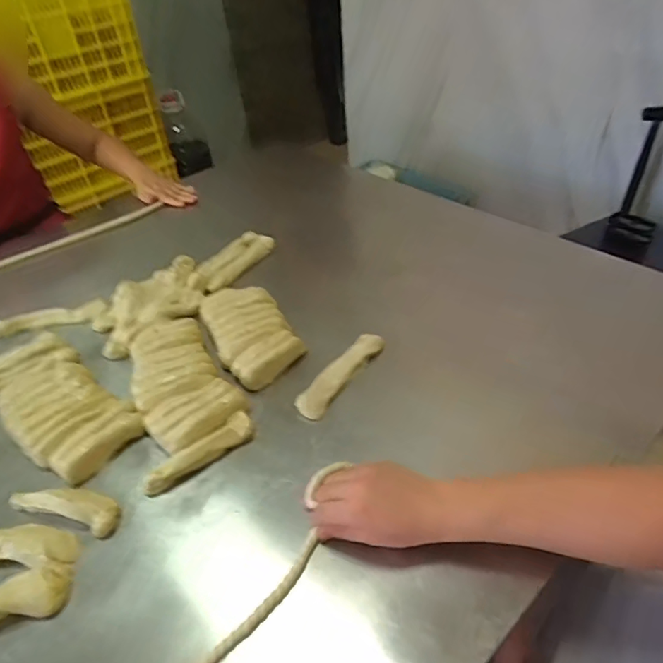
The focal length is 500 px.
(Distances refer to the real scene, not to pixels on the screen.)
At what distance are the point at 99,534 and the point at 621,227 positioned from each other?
1.227 metres

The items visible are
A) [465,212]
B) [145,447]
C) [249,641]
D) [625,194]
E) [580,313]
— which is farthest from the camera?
[625,194]

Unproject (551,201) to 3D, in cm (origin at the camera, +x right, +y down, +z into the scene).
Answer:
(62.7, -36.5, 146.4)

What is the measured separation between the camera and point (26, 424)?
67.1cm

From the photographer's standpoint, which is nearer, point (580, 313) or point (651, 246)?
point (580, 313)

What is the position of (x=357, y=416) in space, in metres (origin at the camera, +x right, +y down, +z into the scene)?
(0.037, 0.120, 0.694)

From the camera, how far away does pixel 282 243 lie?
46.20 inches

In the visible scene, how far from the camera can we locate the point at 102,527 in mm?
553

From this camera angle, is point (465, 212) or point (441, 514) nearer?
point (441, 514)

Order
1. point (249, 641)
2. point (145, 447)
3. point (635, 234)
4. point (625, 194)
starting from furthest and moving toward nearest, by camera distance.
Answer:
1. point (625, 194)
2. point (635, 234)
3. point (145, 447)
4. point (249, 641)

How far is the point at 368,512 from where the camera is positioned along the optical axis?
0.490 meters

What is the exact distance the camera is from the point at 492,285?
0.876m

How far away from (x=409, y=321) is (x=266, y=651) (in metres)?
0.609

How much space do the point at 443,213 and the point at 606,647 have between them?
79.6 cm

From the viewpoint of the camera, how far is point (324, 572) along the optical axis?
0.504 m

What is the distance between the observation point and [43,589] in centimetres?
49.7

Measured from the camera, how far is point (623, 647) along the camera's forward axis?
486 mm

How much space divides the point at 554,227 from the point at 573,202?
11.4 centimetres

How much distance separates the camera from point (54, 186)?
2.090m

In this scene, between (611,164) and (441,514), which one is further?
(611,164)

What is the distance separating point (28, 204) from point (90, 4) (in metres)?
0.944

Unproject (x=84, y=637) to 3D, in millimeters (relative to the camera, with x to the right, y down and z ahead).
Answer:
(-242, 300, 472)

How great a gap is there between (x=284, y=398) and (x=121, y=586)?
0.305m
